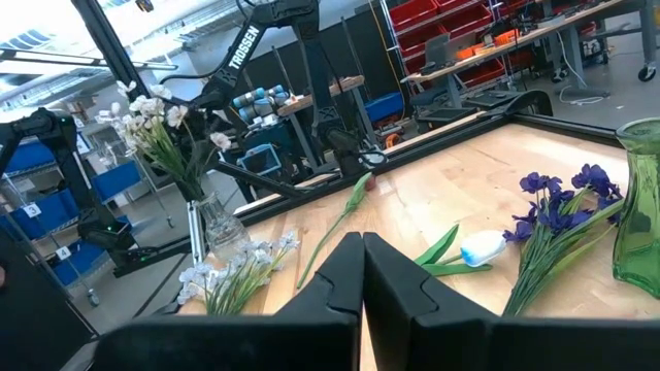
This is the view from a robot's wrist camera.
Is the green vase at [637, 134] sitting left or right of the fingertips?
right
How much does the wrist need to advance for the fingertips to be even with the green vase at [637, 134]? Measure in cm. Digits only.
13.2
